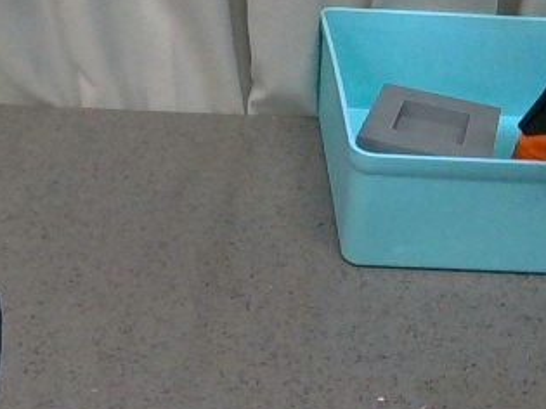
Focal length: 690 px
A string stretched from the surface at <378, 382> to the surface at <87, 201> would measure 262mm.
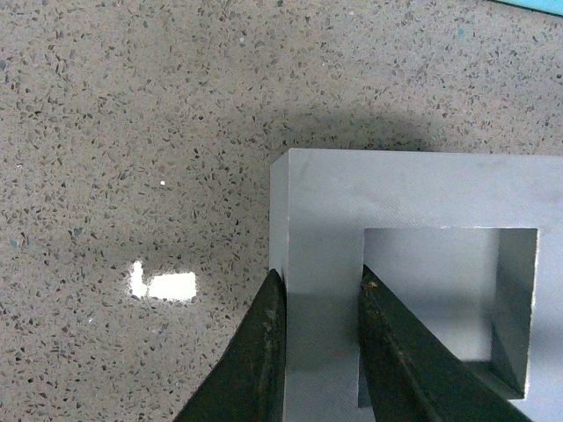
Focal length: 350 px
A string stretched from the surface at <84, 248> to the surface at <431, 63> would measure 188mm.
